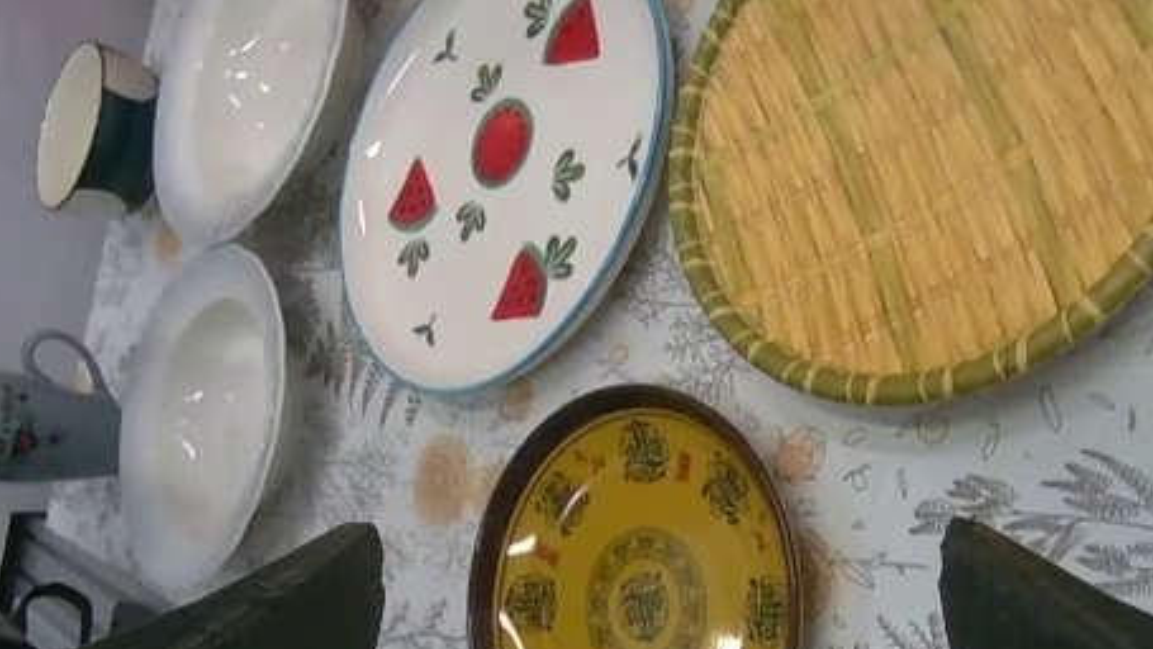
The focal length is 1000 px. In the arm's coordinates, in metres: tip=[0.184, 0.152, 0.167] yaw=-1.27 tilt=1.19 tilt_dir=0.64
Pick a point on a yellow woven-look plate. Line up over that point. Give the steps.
Yellow woven-look plate: at (964, 87)
Spot straight below the gripper: (1029, 573)
Error right in the picture: about -0.008 m
Error up in the picture: about 0.142 m
Picture right, in the arm's axes = (cos(yaw), sin(yaw)) = (cos(-1.27), sin(-1.27)) = (0.296, -0.955)
Picture up, in the arm's axes = (-sin(yaw), cos(yaw)) = (0.955, 0.296)
Move = error right * picture right + error up * picture up = -0.008 * (0.296, -0.955) + 0.142 * (0.955, 0.296) = (0.133, 0.050) m
New position = tip + move = (0.184, 0.152) + (0.133, 0.050) = (0.317, 0.202) m
Length of the move = sqrt(0.133^2 + 0.050^2) = 0.142 m
Lined up to begin with (within 0.02 m)? 0.142 >= 0.02, so no
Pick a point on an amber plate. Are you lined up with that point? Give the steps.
Amber plate: at (637, 619)
Spot straight below the gripper: (1029, 573)
Error right in the picture: about -0.140 m
Error up in the picture: about -0.012 m
Picture right, in the arm's axes = (cos(yaw), sin(yaw)) = (cos(-1.27), sin(-1.27)) = (0.296, -0.955)
Picture up, in the arm's axes = (-sin(yaw), cos(yaw)) = (0.955, 0.296)
Move = error right * picture right + error up * picture up = -0.140 * (0.296, -0.955) + (-0.012) * (0.955, 0.296) = (-0.053, 0.130) m
New position = tip + move = (0.184, 0.152) + (-0.053, 0.130) = (0.131, 0.282) m
Length of the move = sqrt((-0.053)^2 + 0.130^2) = 0.140 m
Lined up (within 0.02 m)? 0.140 >= 0.02, so no
